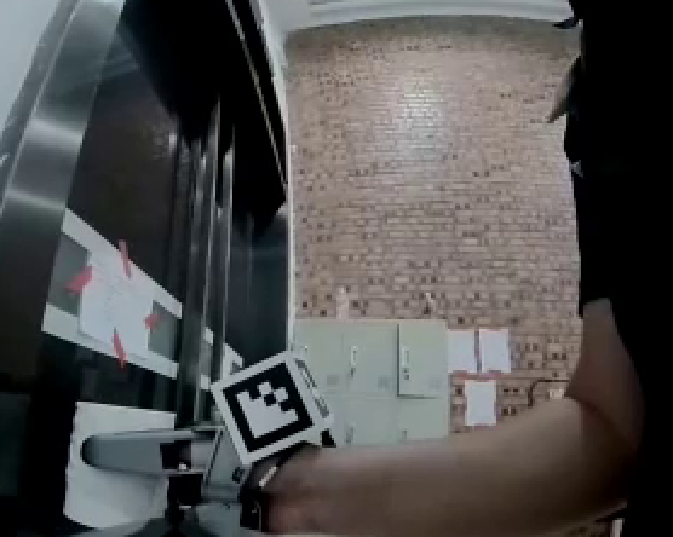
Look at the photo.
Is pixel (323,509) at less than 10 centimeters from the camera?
No.

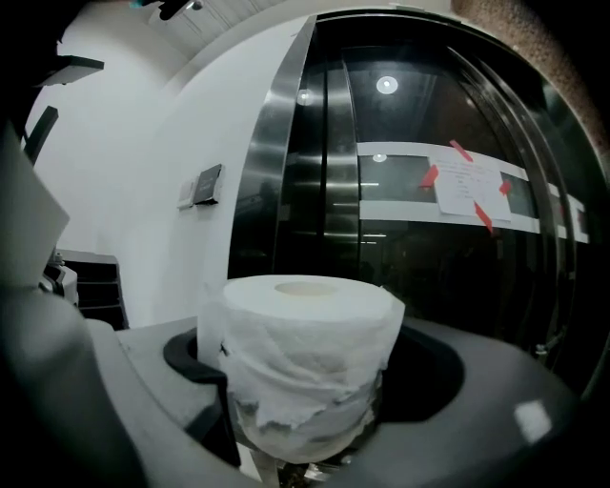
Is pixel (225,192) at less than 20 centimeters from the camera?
No.

